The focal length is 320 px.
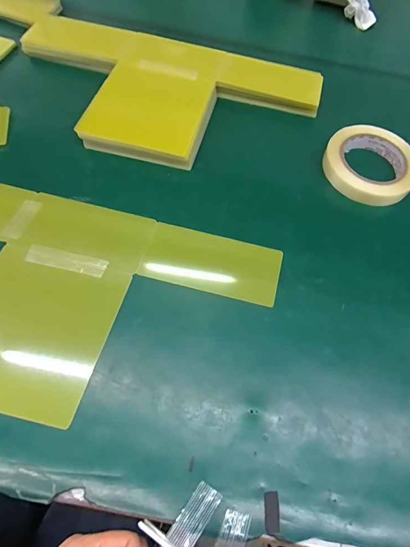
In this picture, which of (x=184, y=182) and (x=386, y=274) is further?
(x=184, y=182)

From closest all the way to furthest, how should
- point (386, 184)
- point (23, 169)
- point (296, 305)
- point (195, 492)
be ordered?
point (195, 492) → point (296, 305) → point (386, 184) → point (23, 169)

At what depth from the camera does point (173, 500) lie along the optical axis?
0.25 metres

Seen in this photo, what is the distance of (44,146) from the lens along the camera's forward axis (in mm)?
415

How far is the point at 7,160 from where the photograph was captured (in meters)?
0.41

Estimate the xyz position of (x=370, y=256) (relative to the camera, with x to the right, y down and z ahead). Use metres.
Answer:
(0.186, -0.020, 0.341)

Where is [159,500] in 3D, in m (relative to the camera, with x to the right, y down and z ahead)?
(-0.032, 0.171, 0.254)

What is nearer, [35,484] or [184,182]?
[35,484]

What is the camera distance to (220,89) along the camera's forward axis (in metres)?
0.44

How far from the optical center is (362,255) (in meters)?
0.34

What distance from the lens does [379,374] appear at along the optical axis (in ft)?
0.94

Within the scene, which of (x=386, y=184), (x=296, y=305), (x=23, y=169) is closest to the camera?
(x=296, y=305)

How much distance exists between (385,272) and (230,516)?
268mm

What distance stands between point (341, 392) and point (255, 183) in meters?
0.25

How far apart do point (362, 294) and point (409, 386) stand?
3.72 inches

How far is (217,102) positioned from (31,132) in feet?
0.81

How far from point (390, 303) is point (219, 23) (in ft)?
1.82

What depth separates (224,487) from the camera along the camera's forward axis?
9.97 inches

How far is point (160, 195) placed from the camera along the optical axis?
14.64 inches

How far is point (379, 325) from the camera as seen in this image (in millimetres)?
306

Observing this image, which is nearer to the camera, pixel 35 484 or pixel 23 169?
pixel 35 484

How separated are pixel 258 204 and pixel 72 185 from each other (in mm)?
214

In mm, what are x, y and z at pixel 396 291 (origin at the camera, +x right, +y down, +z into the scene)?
(205, 19, 322)
